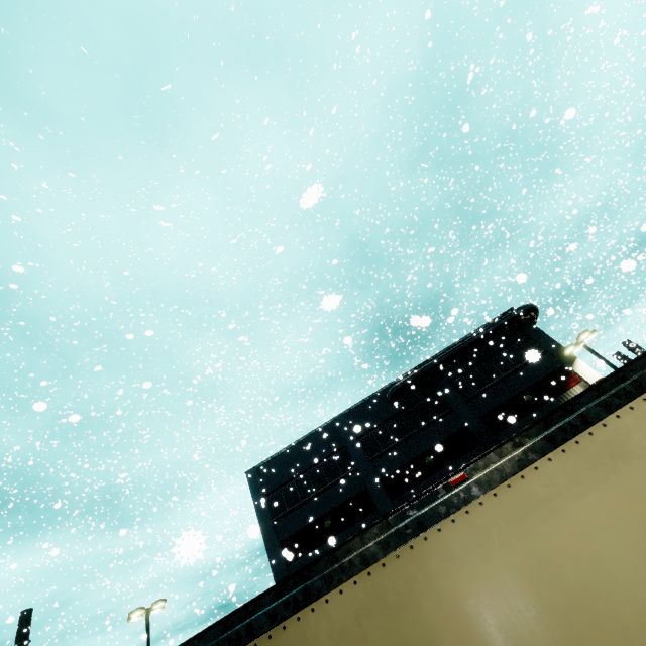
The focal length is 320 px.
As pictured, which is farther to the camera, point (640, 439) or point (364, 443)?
point (364, 443)

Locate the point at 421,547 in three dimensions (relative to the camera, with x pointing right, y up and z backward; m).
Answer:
(0.71, -1.62, -2.33)

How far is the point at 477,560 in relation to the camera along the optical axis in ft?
7.20

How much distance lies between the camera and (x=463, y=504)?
7.83 ft

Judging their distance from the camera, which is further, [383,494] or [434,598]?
[383,494]

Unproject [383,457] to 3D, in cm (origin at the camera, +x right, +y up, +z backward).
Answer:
(425, -954, -2286)

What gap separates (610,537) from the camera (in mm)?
2049

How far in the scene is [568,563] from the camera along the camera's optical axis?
6.70 ft

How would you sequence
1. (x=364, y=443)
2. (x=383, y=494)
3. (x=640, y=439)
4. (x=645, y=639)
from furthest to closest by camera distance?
(x=364, y=443)
(x=383, y=494)
(x=640, y=439)
(x=645, y=639)

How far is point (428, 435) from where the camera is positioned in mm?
22719

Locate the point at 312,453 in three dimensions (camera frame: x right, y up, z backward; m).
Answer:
(-0.81, -10.00, -24.72)

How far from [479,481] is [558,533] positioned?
518 millimetres

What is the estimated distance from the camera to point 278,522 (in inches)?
894

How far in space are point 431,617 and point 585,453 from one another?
156 cm

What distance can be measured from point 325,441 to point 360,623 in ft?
78.1

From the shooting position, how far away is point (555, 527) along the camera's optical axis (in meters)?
2.16

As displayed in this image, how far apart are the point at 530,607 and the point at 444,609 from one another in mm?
513

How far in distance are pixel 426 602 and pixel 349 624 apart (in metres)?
0.55

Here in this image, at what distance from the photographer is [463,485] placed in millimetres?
2459

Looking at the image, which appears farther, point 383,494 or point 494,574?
point 383,494

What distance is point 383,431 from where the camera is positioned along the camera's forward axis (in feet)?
78.8

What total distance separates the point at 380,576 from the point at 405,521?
1.33 ft

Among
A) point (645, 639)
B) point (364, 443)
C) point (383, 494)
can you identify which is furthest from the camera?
point (364, 443)
